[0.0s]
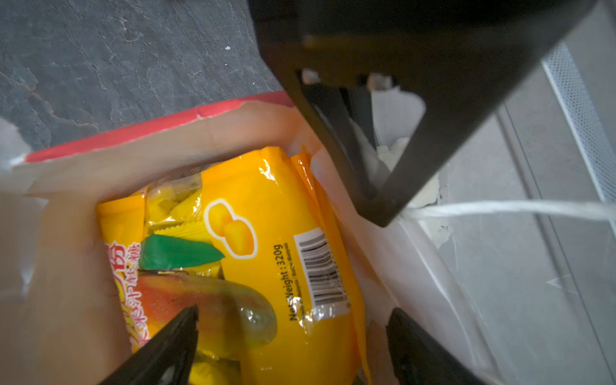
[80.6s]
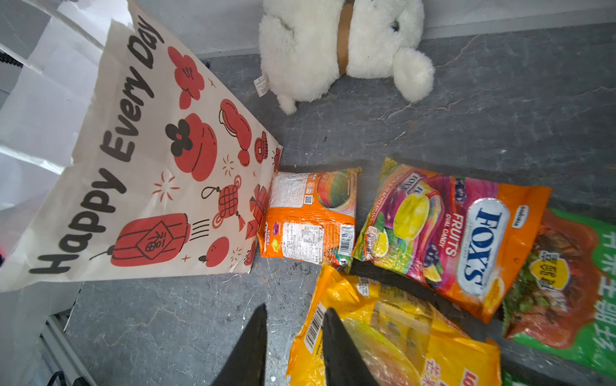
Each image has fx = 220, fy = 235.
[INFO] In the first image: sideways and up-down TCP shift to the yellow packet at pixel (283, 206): 5 mm to the left and 30 mm up
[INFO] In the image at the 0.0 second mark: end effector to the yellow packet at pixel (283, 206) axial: 38 mm
